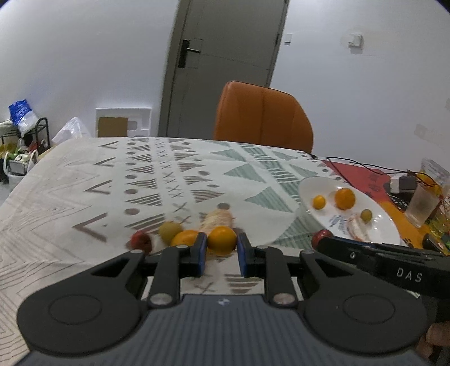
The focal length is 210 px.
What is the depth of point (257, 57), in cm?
148.7
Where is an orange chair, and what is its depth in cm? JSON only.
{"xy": [264, 115], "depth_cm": 81.6}
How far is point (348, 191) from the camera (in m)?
0.34
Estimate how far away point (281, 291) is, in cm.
6.4
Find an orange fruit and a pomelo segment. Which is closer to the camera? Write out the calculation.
Orange fruit: pixel (222, 239), depth: about 13.6 cm
Pomelo segment: pixel (218, 218), depth: about 25.0 cm
Compare the depths: 13.6 < 25.0
Answer: orange fruit
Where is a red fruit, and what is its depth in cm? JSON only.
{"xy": [140, 240], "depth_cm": 19.1}
